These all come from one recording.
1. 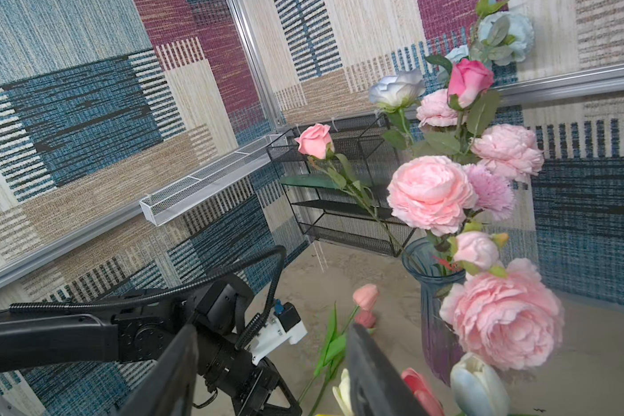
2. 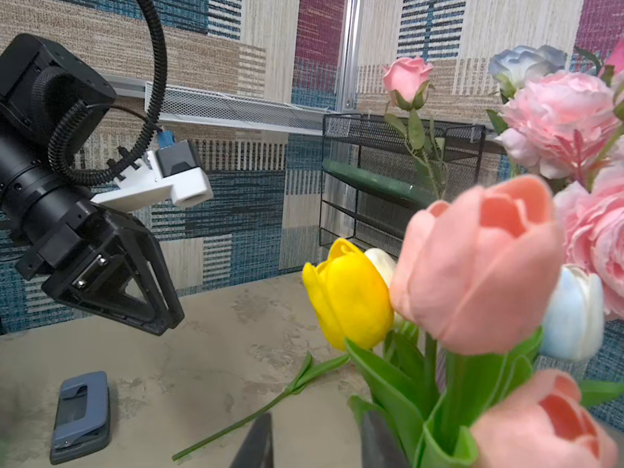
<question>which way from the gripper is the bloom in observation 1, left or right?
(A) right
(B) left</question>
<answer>(A) right</answer>
